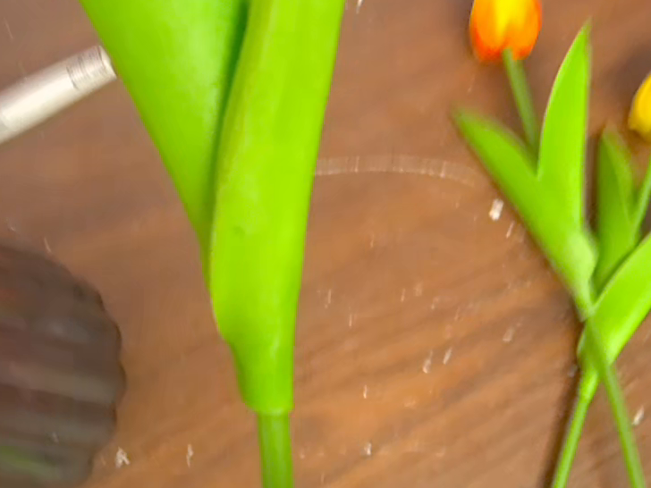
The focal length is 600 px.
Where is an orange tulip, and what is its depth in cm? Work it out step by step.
Pixel: (509, 4)
Endpoints: (472, 7), (540, 7)
Span in the image = 540 - 472 = 68 px
Actual span ~ 3.4 cm
Depth = focal length * actual span / span in the image = 600 * 3.4 / 68 = 30.0 cm
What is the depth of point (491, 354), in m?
0.279
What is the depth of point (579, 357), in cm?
27.2
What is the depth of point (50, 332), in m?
0.207
